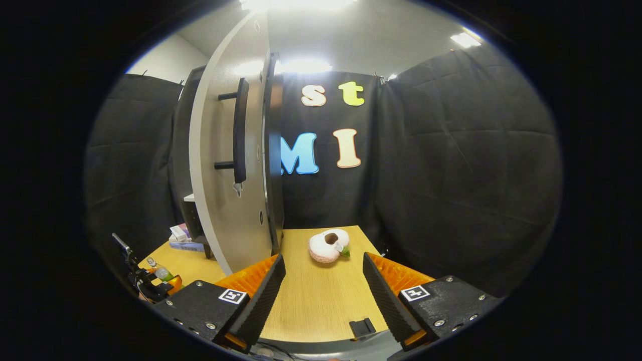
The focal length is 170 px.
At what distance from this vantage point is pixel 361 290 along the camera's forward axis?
410 millimetres

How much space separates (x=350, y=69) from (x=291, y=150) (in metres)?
1.07

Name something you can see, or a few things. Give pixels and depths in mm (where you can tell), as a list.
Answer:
- small black clip (362,328)
- bottle (161,273)
- pale doughnut-shaped toy (328,245): 592 mm
- door (225,200): 192 mm
- dark bar handle (241,130)

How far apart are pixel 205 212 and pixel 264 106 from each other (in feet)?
1.36

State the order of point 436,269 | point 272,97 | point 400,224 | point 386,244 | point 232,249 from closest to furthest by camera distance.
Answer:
point 232,249 → point 272,97 → point 436,269 → point 400,224 → point 386,244

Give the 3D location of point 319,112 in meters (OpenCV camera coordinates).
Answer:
(-0.013, -0.563, 1.002)

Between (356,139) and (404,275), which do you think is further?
(356,139)

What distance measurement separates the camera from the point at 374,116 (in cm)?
101.0

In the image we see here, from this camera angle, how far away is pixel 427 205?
25.43 inches

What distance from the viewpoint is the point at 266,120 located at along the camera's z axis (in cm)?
42.7

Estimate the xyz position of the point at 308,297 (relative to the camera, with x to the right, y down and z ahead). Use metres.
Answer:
(-0.043, 0.409, 0.392)

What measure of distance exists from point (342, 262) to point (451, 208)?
1.748 feet

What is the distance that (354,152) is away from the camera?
1.01 m

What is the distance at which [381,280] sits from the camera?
9.2cm

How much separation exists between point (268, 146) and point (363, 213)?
2.670 feet

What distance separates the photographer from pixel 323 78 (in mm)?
1006

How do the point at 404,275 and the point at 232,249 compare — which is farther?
the point at 232,249

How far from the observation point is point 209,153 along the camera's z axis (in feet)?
0.47
